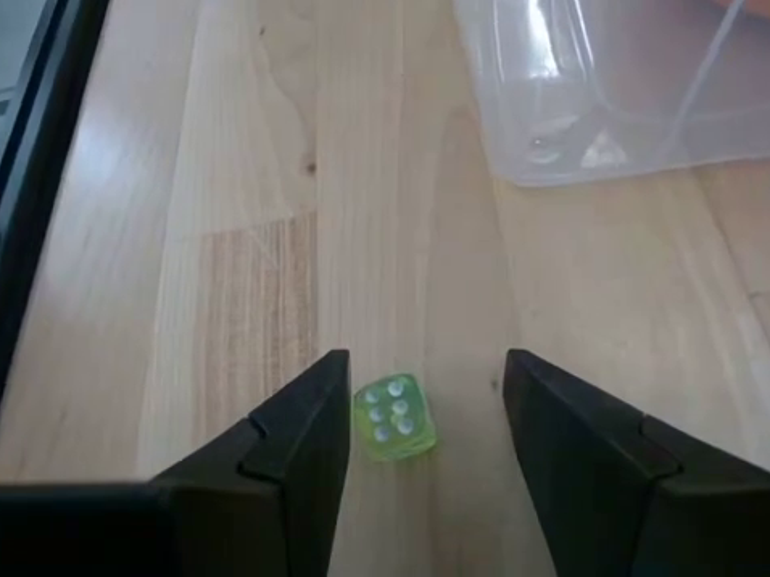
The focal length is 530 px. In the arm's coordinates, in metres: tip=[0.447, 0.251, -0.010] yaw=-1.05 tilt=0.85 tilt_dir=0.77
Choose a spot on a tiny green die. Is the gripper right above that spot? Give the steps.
Tiny green die: pixel (390, 402)
Going straight down, the gripper lands at: (444, 383)
Error right in the picture ~ -0.010 m
Error up in the picture ~ -0.006 m
Picture right, in the arm's axes = (cos(yaw), sin(yaw)) = (cos(-1.05), sin(-1.05)) = (0.498, -0.867)
Picture up, in the arm's axes = (-sin(yaw), cos(yaw)) = (0.867, 0.498)
Move = error right * picture right + error up * picture up = -0.010 * (0.498, -0.867) + (-0.006) * (0.867, 0.498) = (-0.010, 0.006) m
Goal = tip + move = (0.447, 0.251) + (-0.010, 0.006) = (0.437, 0.257) m
Length of the move = sqrt((-0.010)**2 + 0.006**2) = 0.012 m
Lined up (within 0.02 m)? 0.012 < 0.02, so yes
